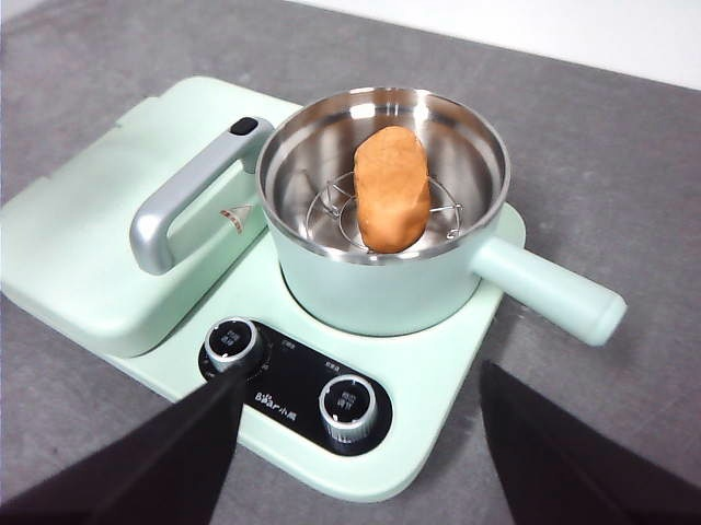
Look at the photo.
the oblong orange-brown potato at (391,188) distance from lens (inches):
11.7
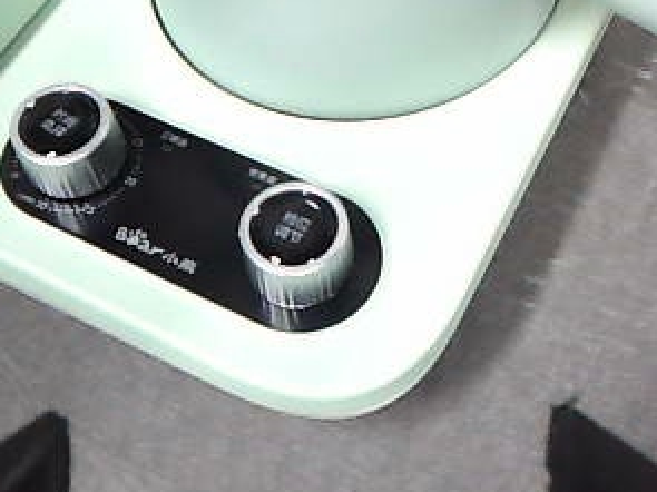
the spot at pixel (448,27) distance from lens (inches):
12.0
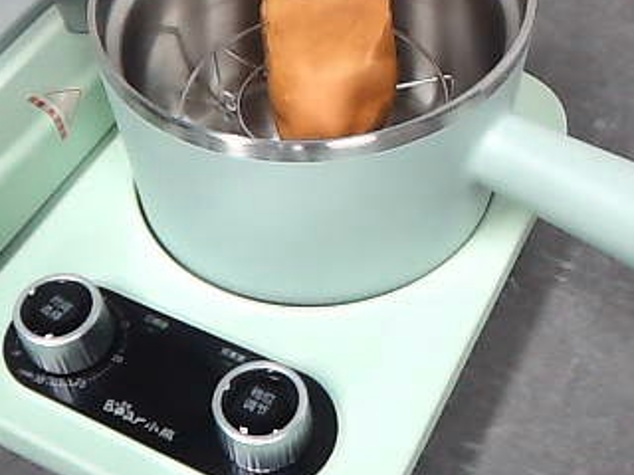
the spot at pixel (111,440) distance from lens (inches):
12.2
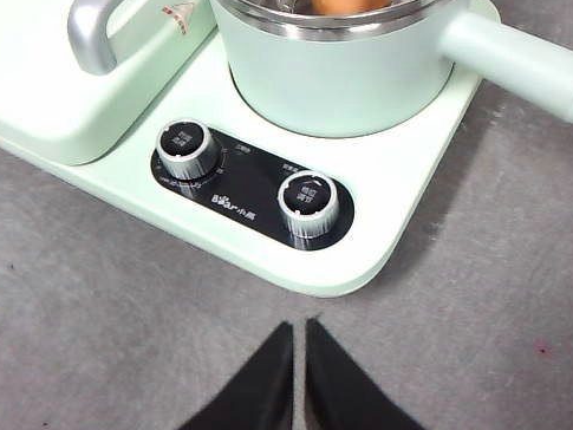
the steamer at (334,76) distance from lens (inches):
11.2
